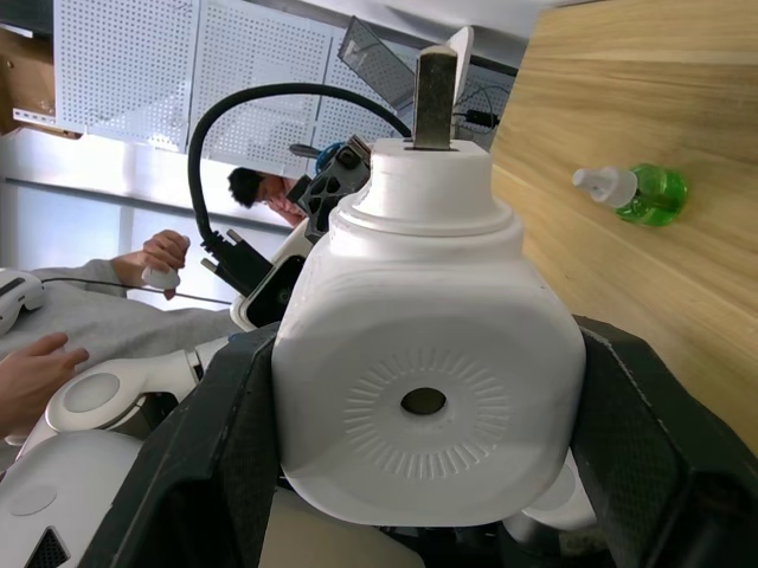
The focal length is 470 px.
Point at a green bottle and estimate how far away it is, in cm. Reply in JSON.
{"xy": [646, 194], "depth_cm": 33.2}
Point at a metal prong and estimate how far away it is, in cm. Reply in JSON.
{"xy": [438, 97], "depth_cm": 7.8}
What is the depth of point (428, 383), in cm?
8.1
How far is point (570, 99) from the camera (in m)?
0.489
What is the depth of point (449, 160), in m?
0.073
